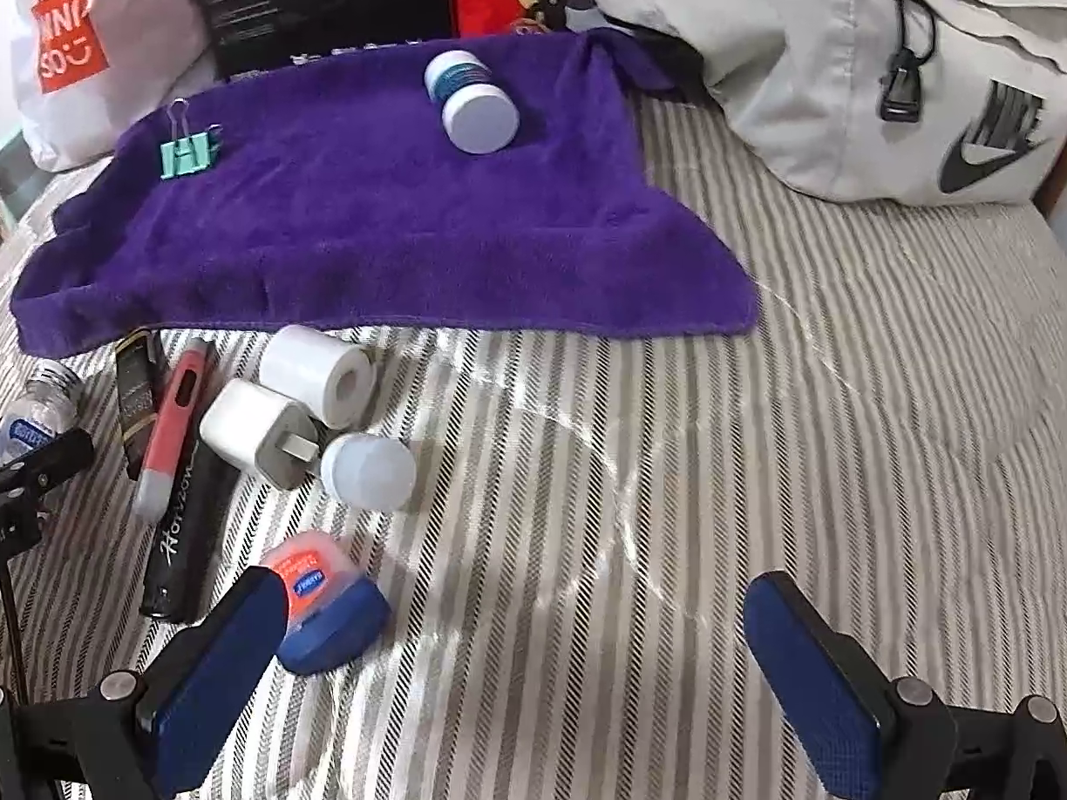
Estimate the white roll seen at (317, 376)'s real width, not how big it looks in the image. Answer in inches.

1.0 inches

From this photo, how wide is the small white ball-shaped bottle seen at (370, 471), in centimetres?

2.9 centimetres

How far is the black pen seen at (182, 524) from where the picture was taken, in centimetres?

15.4 centimetres

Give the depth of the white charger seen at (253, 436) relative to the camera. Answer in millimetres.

153 millimetres

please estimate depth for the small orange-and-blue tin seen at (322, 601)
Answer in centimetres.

13.1 centimetres

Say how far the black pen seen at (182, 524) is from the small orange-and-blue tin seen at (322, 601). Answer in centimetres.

6.6 centimetres

